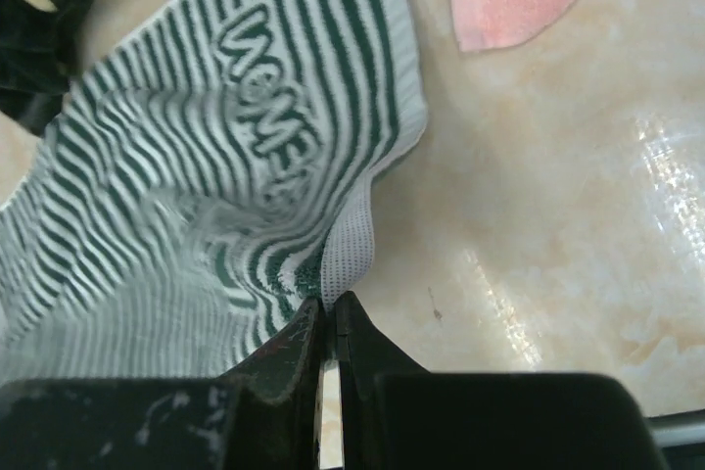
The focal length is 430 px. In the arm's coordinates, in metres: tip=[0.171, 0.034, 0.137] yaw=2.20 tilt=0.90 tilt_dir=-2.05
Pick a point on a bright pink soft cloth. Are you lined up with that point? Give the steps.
Bright pink soft cloth: pixel (496, 23)
Where the gripper would land if lowered straight down: (440, 255)
Gap right in the image ≈ 0.032 m
Gap up in the image ≈ 0.124 m
Image right, in the arm's axes = (cos(yaw), sin(yaw)) = (cos(2.20), sin(2.20)) = (-0.589, 0.808)
Image up, in the arm's axes = (-sin(yaw), cos(yaw)) = (-0.808, -0.589)
Move = gap right * image right + gap up * image up = 0.032 * (-0.589, 0.808) + 0.124 * (-0.808, -0.589) = (-0.119, -0.047) m
New position = tip + move = (0.171, 0.034) + (-0.119, -0.047) = (0.052, -0.013) m
Length of the move = sqrt((-0.119)^2 + (-0.047)^2) = 0.128 m
Lined up (within 0.02 m)? 0.128 >= 0.02, so no
